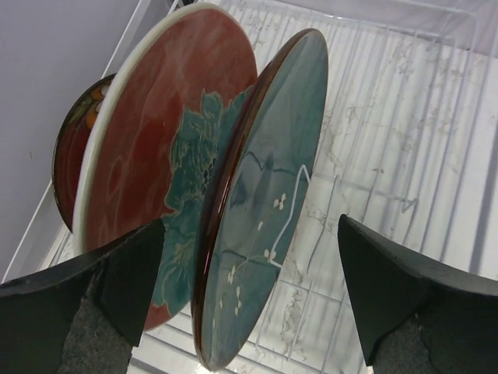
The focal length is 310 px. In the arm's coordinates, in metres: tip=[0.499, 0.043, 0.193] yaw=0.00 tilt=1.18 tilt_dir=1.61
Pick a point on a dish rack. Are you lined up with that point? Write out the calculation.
Dish rack: pixel (408, 143)
Spot straight below the gripper: (270, 255)
Offset right in the image ~ 0.152 m
Offset up in the image ~ 0.115 m
Image right, in the arm's axes = (cos(yaw), sin(yaw)) = (cos(0.00), sin(0.00)) = (1.000, 0.000)
Image up, in the arm's axes = (-sin(yaw), cos(yaw)) = (0.000, 1.000)
Move = offset right * image right + offset up * image up = 0.152 * (1.000, 0.000) + 0.115 * (0.000, 1.000) = (0.152, 0.115) m
Target = tip + move = (0.499, 0.043) + (0.152, 0.115) = (0.651, 0.158) m
Length of the move = sqrt(0.152**2 + 0.115**2) = 0.191 m
Lined up (within 0.02 m)? 0.191 >= 0.02, so no
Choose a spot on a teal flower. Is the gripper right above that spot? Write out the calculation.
Teal flower: pixel (203, 135)
Spot straight below the gripper: (270, 255)
Offset right in the image ~ -0.045 m
Offset up in the image ~ 0.082 m
Image right, in the arm's axes = (cos(yaw), sin(yaw)) = (cos(0.00), sin(0.00)) = (1.000, 0.000)
Image up, in the arm's axes = (-sin(yaw), cos(yaw)) = (0.000, 1.000)
Move = offset right * image right + offset up * image up = -0.045 * (1.000, 0.000) + 0.082 * (0.000, 1.000) = (-0.045, 0.082) m
Target = tip + move = (0.499, 0.043) + (-0.045, 0.082) = (0.454, 0.125) m
Length of the move = sqrt((-0.045)**2 + 0.082**2) = 0.094 m
Lined up (within 0.02 m)? 0.094 >= 0.02, so no
